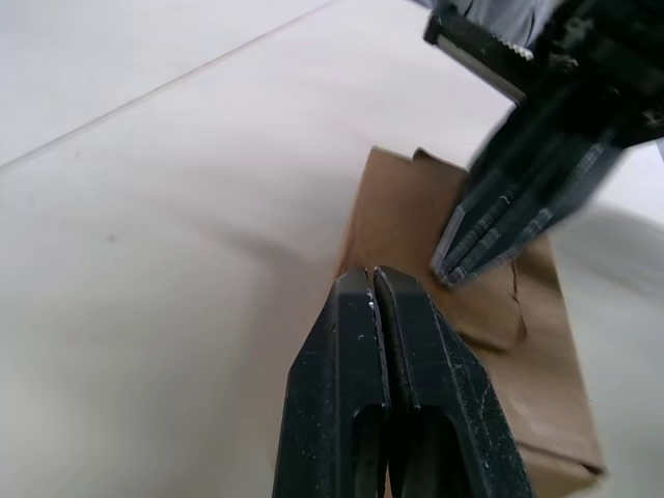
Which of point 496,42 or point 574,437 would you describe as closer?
point 574,437

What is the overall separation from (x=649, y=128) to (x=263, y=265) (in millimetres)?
143

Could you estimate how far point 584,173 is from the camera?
106 mm

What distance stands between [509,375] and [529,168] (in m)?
0.053

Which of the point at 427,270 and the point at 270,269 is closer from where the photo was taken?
the point at 427,270

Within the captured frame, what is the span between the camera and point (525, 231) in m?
0.102

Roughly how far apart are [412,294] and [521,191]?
0.050 m

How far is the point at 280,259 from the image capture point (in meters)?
0.184

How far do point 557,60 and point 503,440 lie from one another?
11.8cm

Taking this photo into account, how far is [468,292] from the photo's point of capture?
11.2cm

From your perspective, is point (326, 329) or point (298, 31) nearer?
point (326, 329)

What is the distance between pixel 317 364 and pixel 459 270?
0.173ft

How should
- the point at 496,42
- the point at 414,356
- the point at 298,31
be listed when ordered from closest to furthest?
the point at 414,356
the point at 496,42
the point at 298,31

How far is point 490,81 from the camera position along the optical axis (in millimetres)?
151

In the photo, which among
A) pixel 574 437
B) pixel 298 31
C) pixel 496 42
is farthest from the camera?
pixel 298 31

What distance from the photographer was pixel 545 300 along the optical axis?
0.118 metres

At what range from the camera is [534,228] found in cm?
10.2

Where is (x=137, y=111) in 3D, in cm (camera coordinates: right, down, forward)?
(-11.6, -8.1, 24.2)

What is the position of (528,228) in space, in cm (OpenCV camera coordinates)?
(4.9, -0.5, 10.2)

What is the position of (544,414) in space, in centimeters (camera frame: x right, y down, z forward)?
(4.8, 3.8, 9.4)

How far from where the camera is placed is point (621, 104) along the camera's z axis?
0.110 metres

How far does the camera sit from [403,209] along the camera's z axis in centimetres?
12.9
